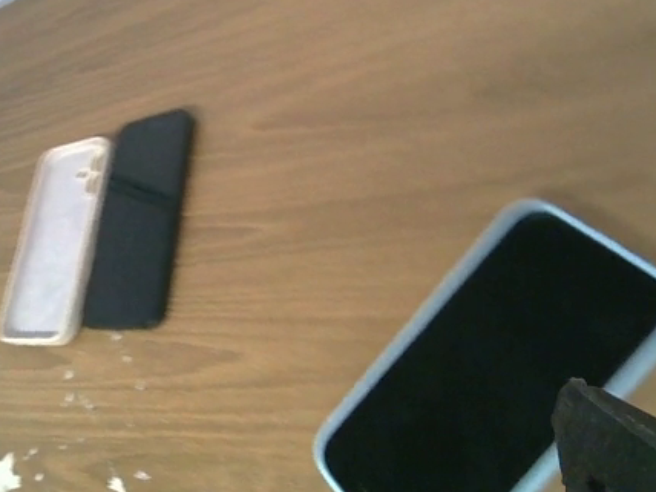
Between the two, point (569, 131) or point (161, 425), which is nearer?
point (569, 131)

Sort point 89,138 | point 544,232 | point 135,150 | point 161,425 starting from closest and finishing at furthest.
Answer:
point 544,232 → point 161,425 → point 135,150 → point 89,138

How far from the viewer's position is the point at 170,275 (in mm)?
358

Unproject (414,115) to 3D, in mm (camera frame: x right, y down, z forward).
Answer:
(44, -68, 314)

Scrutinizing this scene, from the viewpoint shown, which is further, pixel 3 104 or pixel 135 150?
pixel 3 104

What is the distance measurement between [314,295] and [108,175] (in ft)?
0.635

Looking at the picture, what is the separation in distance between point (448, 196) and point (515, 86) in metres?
0.062

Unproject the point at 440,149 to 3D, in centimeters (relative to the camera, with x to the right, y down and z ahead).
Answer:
(5.5, -4.8, 30.1)

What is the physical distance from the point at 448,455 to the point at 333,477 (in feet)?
0.169

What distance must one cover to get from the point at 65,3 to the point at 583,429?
0.583 metres

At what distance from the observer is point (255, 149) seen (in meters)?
0.359

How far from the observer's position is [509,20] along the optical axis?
1.000ft

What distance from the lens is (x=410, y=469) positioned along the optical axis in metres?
0.249

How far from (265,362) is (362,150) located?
4.81 inches

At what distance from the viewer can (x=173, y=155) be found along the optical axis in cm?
37.8

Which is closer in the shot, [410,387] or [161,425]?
[410,387]

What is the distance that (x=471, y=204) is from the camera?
0.935ft

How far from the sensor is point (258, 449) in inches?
11.65

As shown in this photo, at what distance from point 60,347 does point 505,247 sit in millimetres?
290

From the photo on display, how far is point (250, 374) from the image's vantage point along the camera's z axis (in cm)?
31.2

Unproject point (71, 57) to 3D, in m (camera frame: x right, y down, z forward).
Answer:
(-0.223, -0.164, 0.495)

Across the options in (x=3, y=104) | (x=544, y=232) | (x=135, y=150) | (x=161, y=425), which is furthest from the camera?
(x=3, y=104)

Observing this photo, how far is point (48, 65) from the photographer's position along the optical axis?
51.1cm
